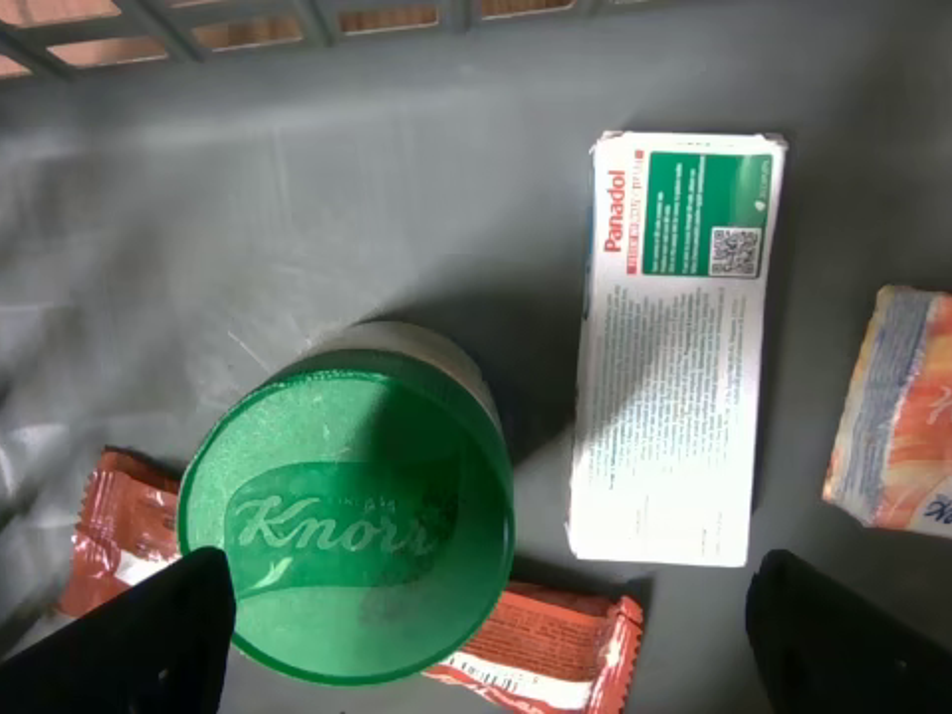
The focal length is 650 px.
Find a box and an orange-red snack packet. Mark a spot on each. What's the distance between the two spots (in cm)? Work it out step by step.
Box: pixel (687, 187), depth ≈ 17.6 cm
Orange-red snack packet: pixel (546, 661), depth ≈ 19.7 cm
Offset across the image ≈ 14.5 cm
Depth offset = 19.7 - 17.6 = 2.1 cm
Straight-line distance = √(offset across the image² + depth offset²) = √(14.5² + 2.1²) = 14.7 cm
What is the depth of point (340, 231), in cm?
19.6
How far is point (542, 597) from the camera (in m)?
0.200
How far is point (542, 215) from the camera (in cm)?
19.6
